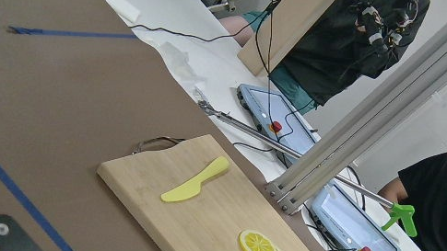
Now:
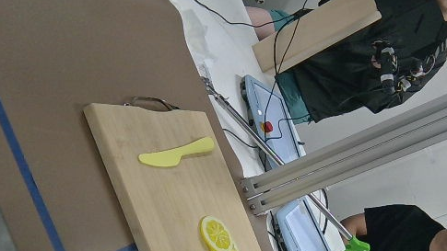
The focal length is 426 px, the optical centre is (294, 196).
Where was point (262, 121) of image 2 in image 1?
[269, 123]
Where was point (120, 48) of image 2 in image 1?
[112, 102]
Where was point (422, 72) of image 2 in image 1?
[409, 19]
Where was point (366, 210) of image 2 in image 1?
[400, 173]
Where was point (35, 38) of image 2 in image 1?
[32, 121]
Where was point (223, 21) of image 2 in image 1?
[201, 41]
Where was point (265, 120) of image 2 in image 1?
[272, 121]
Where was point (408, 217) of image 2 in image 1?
[444, 166]
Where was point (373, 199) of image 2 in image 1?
[404, 159]
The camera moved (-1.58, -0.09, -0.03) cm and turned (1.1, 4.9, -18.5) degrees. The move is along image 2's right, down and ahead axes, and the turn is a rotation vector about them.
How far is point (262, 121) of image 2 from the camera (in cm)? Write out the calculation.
Match in image 1: (269, 123)
Lens distortion: small
Without the rotation = (269, 123) rotated by (-1.1, -4.9, 18.5) degrees = (256, 121)
Shift in x = 256 - 262 = -6 px, too small to triangulate
Estimated depth ≈ 113.1 cm
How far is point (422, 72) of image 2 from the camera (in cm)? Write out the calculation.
Match in image 1: (409, 19)
Lens distortion: small
Without the rotation = (409, 19) rotated by (-1.1, -4.9, 18.5) degrees = (418, 71)
Shift in x = 418 - 422 = -4 px, too small to triangulate
Estimated depth ≈ 126.4 cm
